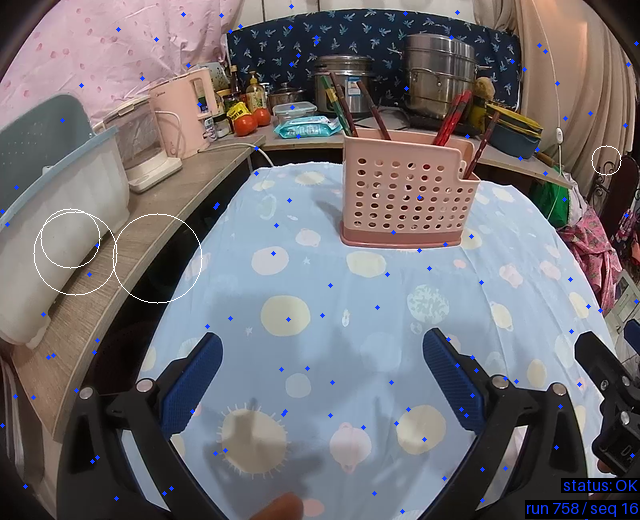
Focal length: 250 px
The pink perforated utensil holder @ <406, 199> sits twenty-eight centimetres from the camera.
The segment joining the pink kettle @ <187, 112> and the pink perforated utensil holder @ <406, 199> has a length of sixty-one centimetres.
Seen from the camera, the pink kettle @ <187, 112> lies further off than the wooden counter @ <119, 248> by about twenty-one centimetres.
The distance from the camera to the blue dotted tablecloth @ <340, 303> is twenty-seven centimetres.
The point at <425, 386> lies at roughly nineteen centimetres from the camera.
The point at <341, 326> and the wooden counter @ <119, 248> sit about thirty-six centimetres from each other.
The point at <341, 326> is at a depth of twenty-five centimetres.
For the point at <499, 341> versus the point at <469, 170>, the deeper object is the point at <469, 170>.
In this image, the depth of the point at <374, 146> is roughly twenty-four centimetres.
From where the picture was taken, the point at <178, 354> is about twenty-two centimetres away.
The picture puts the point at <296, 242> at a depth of thirty-four centimetres.
